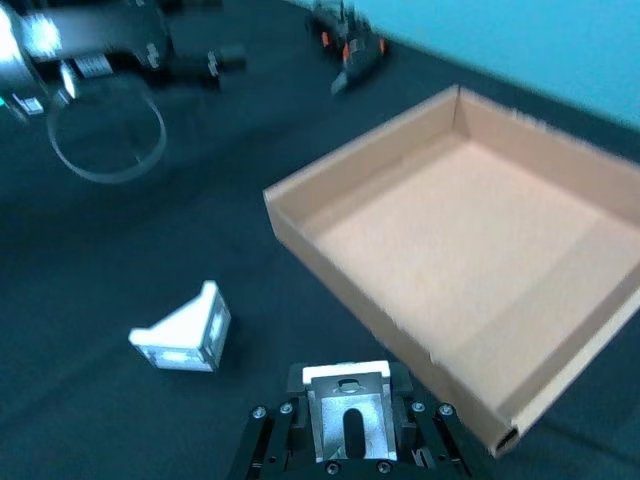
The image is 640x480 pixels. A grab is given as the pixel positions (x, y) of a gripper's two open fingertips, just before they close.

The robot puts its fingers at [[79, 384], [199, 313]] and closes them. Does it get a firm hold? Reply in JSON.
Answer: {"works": false, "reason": "finger_hits_object"}

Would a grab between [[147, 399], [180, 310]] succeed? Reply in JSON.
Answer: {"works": true}

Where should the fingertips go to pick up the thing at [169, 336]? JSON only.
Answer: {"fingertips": [[133, 375], [243, 298]]}

